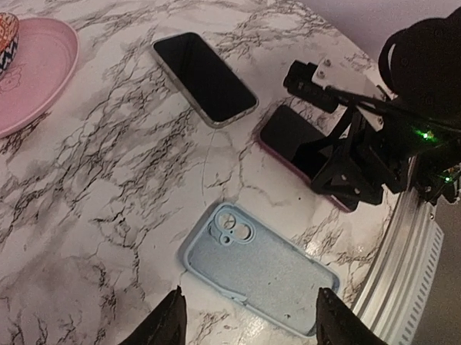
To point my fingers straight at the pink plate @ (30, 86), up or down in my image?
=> Up
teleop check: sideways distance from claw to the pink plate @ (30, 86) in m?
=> 0.255 m to the left
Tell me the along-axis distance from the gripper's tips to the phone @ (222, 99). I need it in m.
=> 0.234 m
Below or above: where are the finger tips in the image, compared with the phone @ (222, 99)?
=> Below
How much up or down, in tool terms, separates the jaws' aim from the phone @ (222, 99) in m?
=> 0.038 m up
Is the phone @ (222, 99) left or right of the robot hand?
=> Left
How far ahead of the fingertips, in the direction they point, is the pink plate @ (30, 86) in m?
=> 0.175 m
